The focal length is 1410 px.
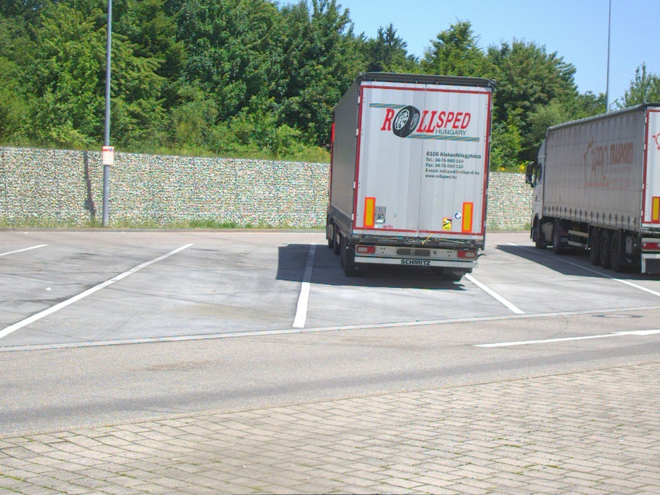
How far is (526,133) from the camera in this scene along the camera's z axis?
227 feet

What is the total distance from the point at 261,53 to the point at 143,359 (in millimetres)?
43922

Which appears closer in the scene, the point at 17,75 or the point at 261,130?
the point at 17,75

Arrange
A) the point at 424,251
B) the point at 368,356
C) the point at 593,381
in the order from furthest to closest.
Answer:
the point at 424,251 → the point at 368,356 → the point at 593,381

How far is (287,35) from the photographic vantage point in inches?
2339

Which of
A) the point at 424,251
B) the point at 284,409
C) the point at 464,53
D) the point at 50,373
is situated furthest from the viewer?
the point at 464,53

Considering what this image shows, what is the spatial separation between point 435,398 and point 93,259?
847 inches

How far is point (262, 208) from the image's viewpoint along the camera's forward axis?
5351cm

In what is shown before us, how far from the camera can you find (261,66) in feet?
189

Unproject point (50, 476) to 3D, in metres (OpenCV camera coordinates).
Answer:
(-1.46, 1.19, 7.40)

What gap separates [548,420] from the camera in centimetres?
980

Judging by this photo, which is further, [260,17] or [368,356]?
[260,17]

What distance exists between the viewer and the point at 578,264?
120ft

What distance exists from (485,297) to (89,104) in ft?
93.8

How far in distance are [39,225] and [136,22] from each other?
12353mm

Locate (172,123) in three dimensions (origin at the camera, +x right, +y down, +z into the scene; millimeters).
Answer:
(-6144, -4804, 55143)

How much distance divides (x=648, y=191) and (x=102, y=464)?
26139 millimetres

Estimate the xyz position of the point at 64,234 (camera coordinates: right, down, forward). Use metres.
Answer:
(-7.85, -0.39, 41.85)

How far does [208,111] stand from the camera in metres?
55.2

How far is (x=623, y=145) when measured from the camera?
3556cm

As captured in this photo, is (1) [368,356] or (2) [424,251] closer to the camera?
(1) [368,356]

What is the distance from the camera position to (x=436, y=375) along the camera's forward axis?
43.0 ft

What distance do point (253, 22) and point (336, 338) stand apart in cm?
4139
